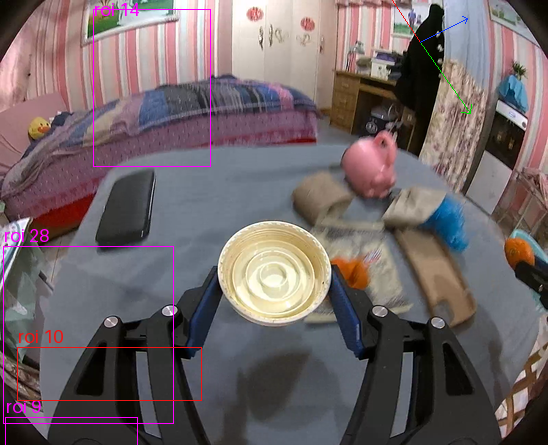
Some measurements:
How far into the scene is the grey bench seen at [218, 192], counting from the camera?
29 cm
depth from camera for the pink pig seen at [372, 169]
27 cm
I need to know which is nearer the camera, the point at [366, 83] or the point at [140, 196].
the point at [140, 196]
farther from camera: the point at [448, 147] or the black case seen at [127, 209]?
the point at [448, 147]
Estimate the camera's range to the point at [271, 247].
12 cm
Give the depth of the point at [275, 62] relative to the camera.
210 cm
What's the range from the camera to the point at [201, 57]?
211 cm
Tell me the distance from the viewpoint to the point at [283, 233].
13 cm
